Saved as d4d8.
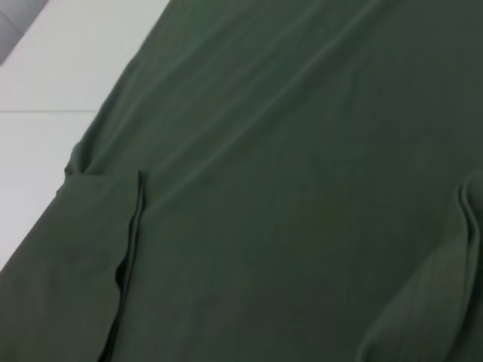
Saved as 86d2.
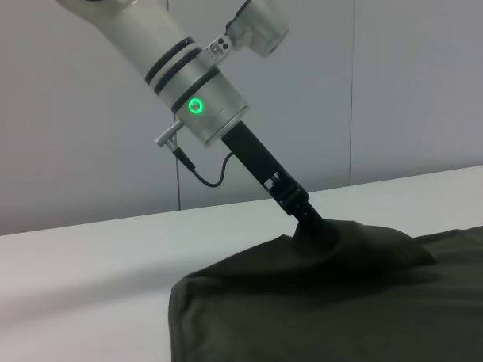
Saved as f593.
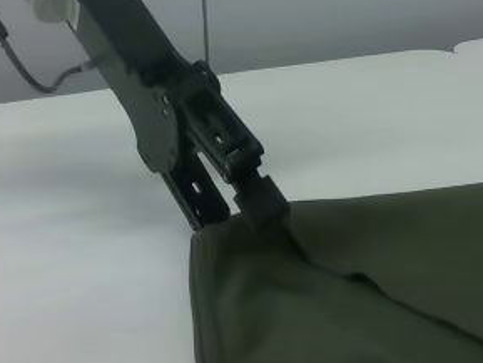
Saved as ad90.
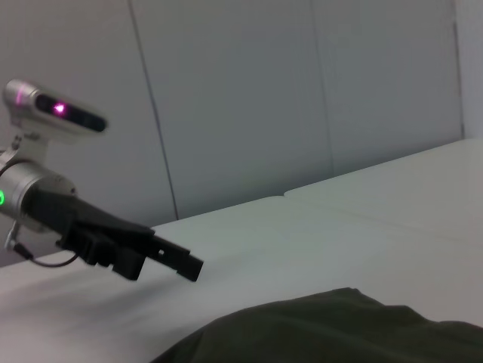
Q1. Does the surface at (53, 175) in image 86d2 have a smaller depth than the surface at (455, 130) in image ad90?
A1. Yes.

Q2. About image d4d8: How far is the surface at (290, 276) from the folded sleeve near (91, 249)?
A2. Around 7.8 in.

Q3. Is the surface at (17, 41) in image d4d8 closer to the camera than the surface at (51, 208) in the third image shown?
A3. No.

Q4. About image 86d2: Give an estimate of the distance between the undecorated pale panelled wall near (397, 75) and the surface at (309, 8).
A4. Around 10.1 in.

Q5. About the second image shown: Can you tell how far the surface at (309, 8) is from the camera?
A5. Around 36.8 in.

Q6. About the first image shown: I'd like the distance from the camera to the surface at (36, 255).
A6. Around 17.1 in.

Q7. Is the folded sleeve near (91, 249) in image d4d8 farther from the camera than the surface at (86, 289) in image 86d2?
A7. No.

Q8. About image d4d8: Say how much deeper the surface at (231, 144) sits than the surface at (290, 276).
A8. Around 4.0 in.

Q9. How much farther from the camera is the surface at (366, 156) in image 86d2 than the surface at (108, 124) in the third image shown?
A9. 12.4 in.

